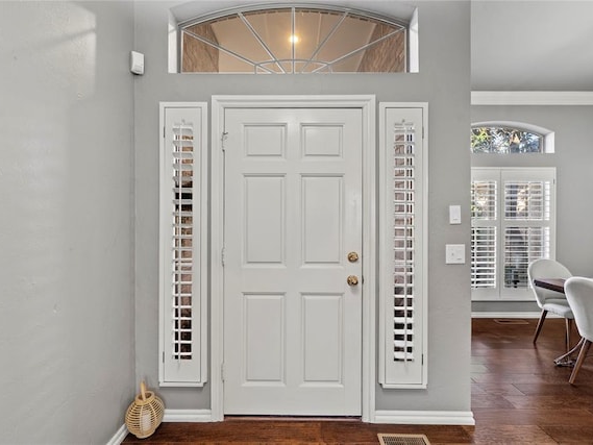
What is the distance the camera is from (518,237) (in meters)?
5.02

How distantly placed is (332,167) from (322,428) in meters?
1.61

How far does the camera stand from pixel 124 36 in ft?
7.26

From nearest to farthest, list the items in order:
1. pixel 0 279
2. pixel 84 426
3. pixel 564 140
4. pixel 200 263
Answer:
pixel 0 279 < pixel 84 426 < pixel 200 263 < pixel 564 140

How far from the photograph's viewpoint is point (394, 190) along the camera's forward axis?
229 centimetres

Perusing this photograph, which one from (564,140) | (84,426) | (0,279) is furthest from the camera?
(564,140)

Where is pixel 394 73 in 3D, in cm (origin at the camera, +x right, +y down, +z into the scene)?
(62, -94, 232)

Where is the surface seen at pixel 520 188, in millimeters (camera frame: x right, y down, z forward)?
(3025, -464, 5001)

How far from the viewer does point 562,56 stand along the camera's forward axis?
3863 millimetres

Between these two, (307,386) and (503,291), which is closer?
(307,386)

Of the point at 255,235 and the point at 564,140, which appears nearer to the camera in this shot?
the point at 255,235

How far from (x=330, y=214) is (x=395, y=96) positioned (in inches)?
33.1

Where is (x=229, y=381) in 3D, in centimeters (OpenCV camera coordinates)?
(-43, 102, 235)

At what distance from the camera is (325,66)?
2464 millimetres

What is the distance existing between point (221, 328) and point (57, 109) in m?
1.49

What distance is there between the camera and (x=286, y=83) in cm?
234

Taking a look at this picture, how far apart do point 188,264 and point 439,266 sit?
1570 millimetres

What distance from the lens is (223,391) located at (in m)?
2.35

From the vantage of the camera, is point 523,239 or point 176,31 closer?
point 176,31

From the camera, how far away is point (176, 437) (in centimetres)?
218

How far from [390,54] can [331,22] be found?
44 cm

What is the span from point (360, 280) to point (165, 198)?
1.33 m

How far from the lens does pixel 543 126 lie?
501cm
